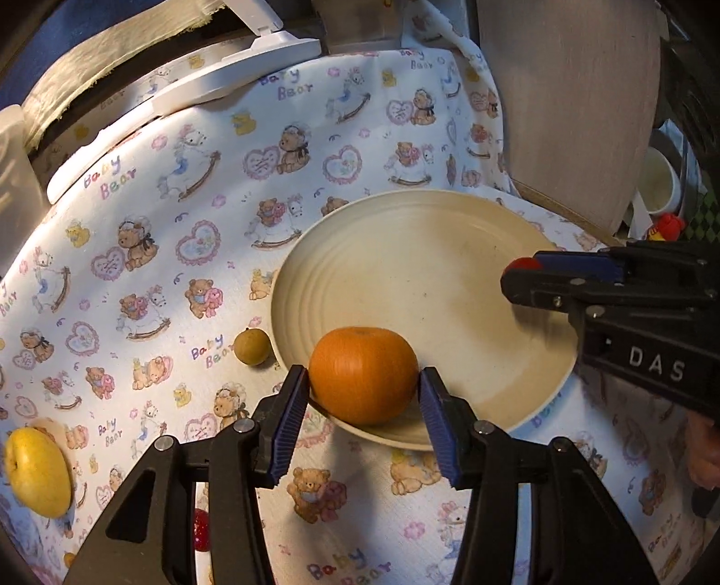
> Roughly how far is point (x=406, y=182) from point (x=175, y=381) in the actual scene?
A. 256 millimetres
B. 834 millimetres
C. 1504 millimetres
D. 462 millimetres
A
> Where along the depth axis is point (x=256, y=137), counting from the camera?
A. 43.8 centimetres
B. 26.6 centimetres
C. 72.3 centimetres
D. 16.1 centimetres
D
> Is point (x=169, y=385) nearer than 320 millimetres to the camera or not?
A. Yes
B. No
A
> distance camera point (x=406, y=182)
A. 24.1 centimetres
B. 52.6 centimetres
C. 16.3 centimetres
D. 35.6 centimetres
A
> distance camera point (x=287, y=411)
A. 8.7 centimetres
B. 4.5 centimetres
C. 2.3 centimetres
A
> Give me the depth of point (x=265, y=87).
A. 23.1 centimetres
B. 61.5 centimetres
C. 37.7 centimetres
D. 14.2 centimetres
D
